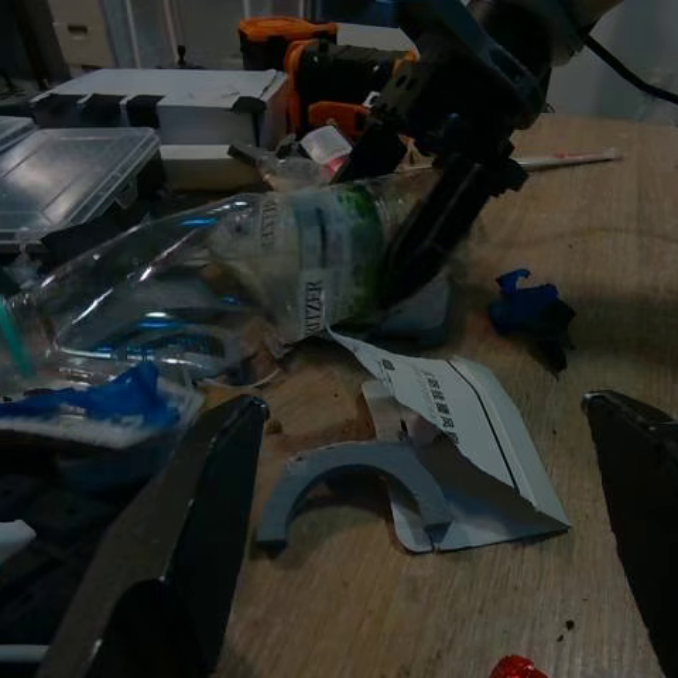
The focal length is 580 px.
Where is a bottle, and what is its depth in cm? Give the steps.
Pixel: (173, 293)
Endpoints: (190, 212), (236, 361)
Span in pixels = sqrt((236 - 190)^2 + (361 - 212)^2) = 156 px
True span ≈ 6.6 cm
Distance = focal length * true span / span in pixels = 580 * 6.6 / 156 = 24.5 cm
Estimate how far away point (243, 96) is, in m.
0.430
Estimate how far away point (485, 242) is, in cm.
36.3
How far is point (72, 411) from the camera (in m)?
0.189
